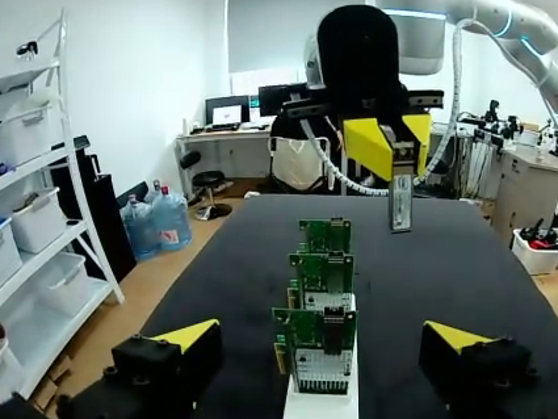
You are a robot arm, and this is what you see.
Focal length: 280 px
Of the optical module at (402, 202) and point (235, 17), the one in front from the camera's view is the optical module at (402, 202).
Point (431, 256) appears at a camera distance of 48 centimetres.
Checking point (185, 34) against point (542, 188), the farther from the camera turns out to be point (185, 34).
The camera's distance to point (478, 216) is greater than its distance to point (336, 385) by 38 centimetres.
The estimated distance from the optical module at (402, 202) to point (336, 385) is 19 centimetres.
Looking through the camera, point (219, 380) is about 29 centimetres away.
